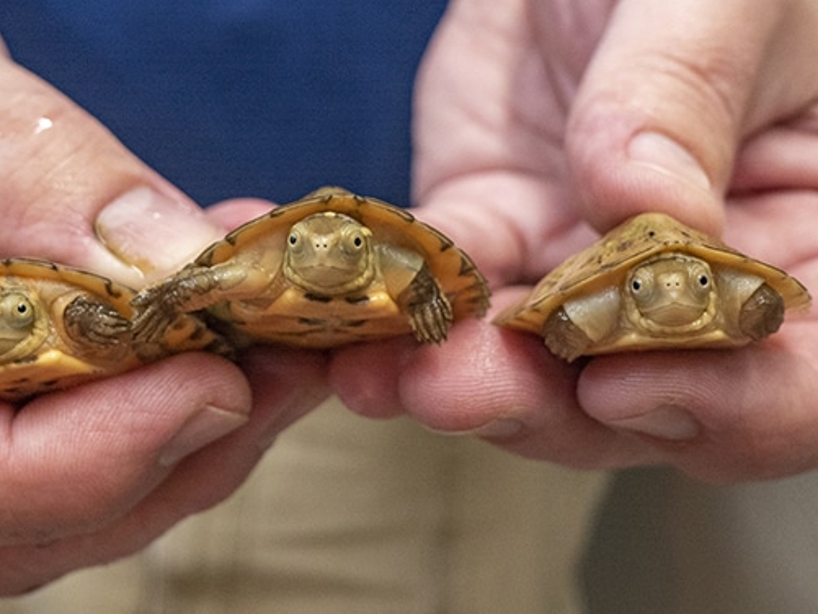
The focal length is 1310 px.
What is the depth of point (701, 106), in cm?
16.0
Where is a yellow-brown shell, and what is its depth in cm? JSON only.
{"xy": [49, 356], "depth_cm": 14.5}
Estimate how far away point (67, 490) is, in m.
0.149
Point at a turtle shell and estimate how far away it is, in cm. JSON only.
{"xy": [335, 306], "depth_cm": 14.4}
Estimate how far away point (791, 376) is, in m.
0.155
